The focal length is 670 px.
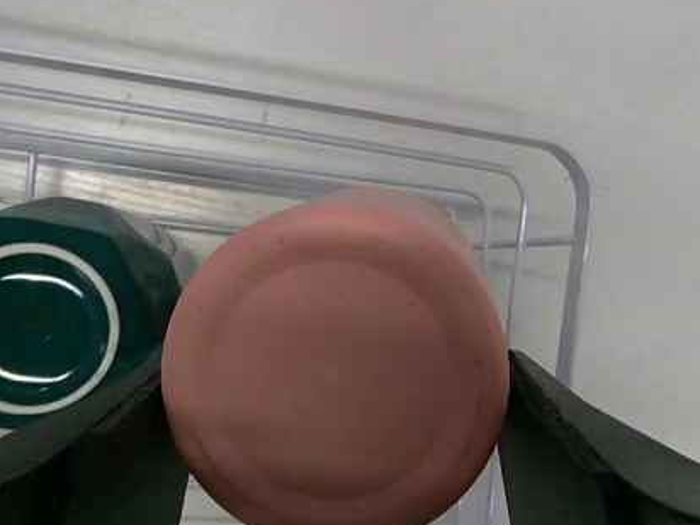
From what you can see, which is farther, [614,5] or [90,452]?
[614,5]

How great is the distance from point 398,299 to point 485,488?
268mm

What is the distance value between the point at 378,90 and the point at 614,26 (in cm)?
13.8

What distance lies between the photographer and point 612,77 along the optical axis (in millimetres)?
358

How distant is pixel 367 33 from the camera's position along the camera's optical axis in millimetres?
336

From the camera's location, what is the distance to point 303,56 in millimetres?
331

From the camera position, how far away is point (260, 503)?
11.2 centimetres

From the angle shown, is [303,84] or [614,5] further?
[614,5]

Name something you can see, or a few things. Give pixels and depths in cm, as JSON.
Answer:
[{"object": "salmon-pink tumbler", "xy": [332, 367], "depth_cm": 11.1}]

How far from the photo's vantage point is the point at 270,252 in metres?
0.11

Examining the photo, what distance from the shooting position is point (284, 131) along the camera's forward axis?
293mm

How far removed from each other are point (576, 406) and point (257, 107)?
25.6cm

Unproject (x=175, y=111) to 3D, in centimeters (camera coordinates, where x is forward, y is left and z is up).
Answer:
(28.9, 7.4, 6.5)

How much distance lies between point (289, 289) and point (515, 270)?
25.4 cm

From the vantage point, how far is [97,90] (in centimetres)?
31.5

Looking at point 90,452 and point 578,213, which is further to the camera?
point 578,213

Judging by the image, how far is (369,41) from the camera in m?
0.34

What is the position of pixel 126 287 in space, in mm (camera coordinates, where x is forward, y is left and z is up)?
(189, 63, -7)
